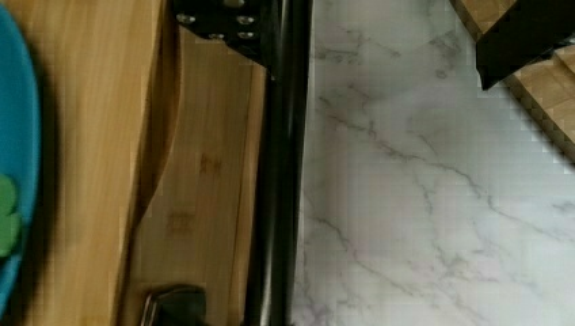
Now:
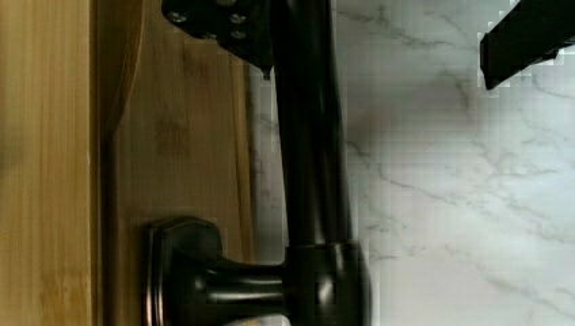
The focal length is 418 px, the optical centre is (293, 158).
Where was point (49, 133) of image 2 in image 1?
[99, 226]
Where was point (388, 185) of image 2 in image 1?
[360, 269]
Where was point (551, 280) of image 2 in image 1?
out of view
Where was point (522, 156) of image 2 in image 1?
[471, 263]
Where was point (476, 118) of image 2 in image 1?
[437, 225]
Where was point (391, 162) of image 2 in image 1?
[364, 250]
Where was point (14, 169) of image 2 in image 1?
[75, 245]
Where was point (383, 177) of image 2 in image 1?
[357, 261]
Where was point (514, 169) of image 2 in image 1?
[463, 273]
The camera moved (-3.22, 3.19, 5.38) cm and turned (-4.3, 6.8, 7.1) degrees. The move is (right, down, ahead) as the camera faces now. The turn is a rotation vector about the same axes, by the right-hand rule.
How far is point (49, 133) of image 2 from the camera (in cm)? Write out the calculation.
In image 1: (99, 226)
Lens distortion: small
Corrected for the turn = (99, 226) rotated by (4.3, -6.8, -7.1) degrees = (47, 225)
Shift in y = 225 - 133 = 92 px
Pixels from centre = 225 - 158 = 67 px
Depth = (focal length · move down - pixels from centre · move ahead) / shift = (418 · 3.19 - 67 · 5.38) / 92 = (1333.42 - 360.46) / 92 = 972.96 / 92 = 10.6 cm
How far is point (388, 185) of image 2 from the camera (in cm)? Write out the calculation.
In image 1: (360, 269)
Lens distortion: small
Corrected for the turn = (360, 269) rotated by (4.3, -6.8, -7.1) degrees = (320, 229)
Shift in x = 320 - 388 = -68 px
Pixels from centre = 320 - 293 = 27 px
Depth = (focal length · move right - pixels from centre · move ahead) / shift = (418 · (-3.22) - 27 · 5.38) / (-68) = (-1345.96 - 145.26) / (-68) = -1491.22 / (-68) = 21.9 cm
